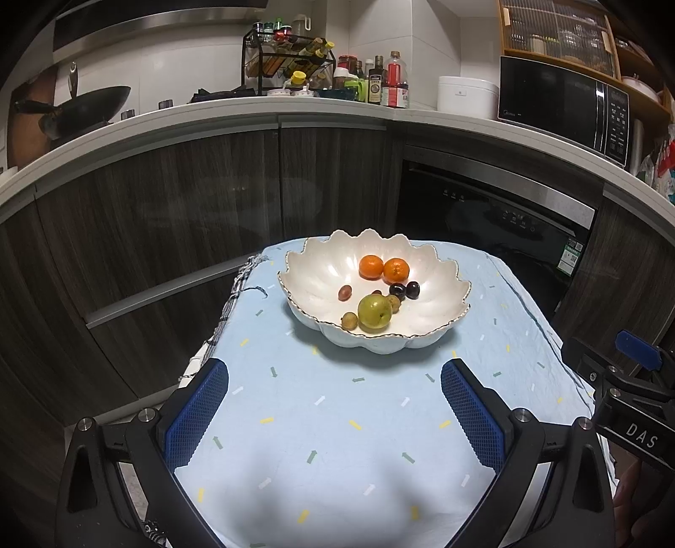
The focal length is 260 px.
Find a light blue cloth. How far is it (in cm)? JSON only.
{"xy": [345, 448], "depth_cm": 22.3}
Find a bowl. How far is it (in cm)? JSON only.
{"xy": [327, 265], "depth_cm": 46.3}
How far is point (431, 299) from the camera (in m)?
0.413
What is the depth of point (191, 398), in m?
0.076
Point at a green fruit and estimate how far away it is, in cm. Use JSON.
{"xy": [373, 307], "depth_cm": 33.9}
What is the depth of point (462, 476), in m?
0.184
